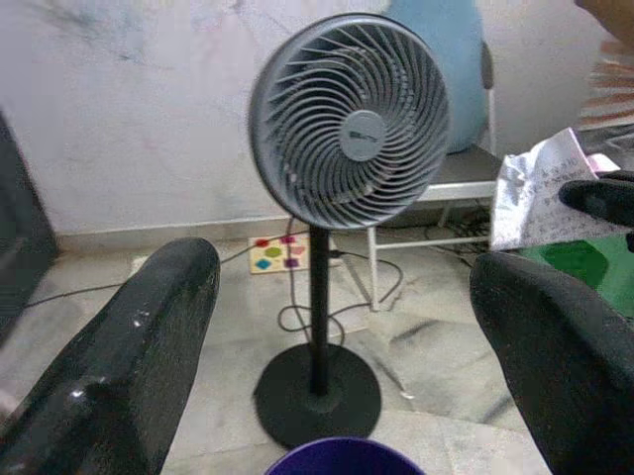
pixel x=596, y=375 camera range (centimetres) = 6.0
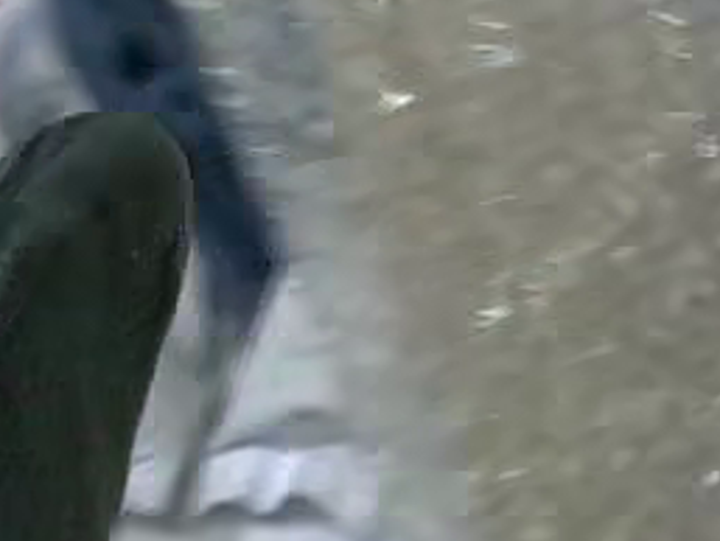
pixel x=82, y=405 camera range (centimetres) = 8.3
